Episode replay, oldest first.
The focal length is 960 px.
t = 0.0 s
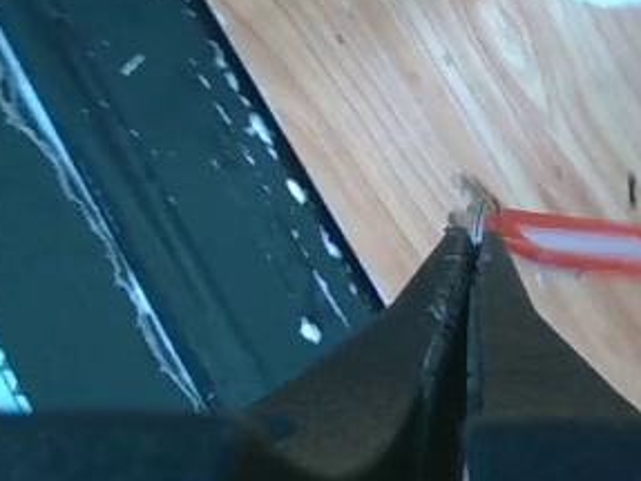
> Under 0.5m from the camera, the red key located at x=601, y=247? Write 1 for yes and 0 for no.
1
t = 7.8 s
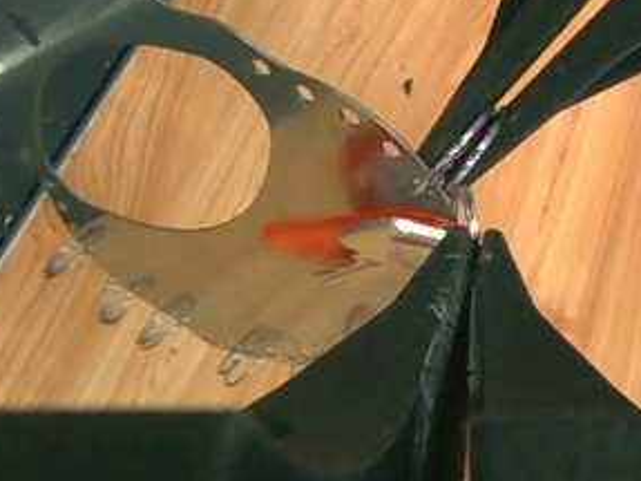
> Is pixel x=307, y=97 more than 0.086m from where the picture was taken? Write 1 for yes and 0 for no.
1
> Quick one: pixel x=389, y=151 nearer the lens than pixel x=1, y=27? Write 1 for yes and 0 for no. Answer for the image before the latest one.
1
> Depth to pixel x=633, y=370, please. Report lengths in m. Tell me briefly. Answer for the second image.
The z-distance from the camera to pixel x=633, y=370 is 0.596m.
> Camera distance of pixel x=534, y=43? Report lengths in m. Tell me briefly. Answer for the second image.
The distance from the camera to pixel x=534, y=43 is 0.151m.
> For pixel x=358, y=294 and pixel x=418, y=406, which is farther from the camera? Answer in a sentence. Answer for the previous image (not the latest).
Out of pixel x=358, y=294 and pixel x=418, y=406, the one further from the camera is pixel x=358, y=294.
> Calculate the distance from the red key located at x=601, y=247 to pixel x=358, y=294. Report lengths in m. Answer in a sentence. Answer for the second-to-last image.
The straight-line distance between the red key located at x=601, y=247 and pixel x=358, y=294 is 0.075m.
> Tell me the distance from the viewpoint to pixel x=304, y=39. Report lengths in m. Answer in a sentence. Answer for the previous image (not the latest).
Seen from the camera, pixel x=304, y=39 lies at a depth of 0.300m.
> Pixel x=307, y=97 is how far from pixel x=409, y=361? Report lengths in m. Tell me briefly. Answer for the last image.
Straight-line distance, pixel x=409, y=361 to pixel x=307, y=97: 0.086m.
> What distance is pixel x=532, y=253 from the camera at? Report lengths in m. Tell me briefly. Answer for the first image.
The image puts pixel x=532, y=253 at a depth of 0.274m.
